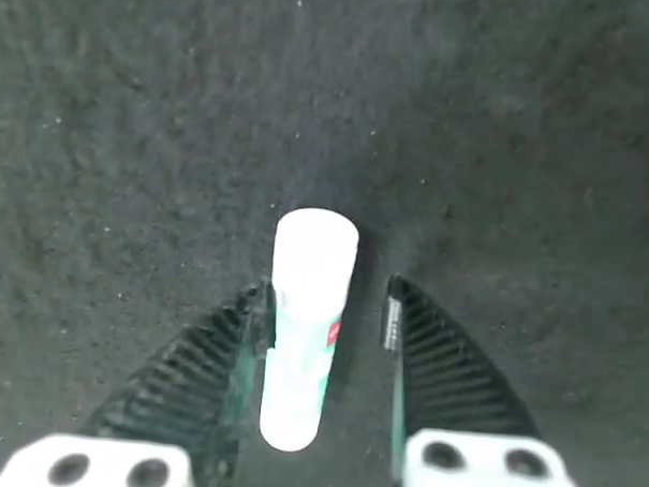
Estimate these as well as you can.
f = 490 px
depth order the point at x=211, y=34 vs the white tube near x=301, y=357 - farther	the white tube near x=301, y=357
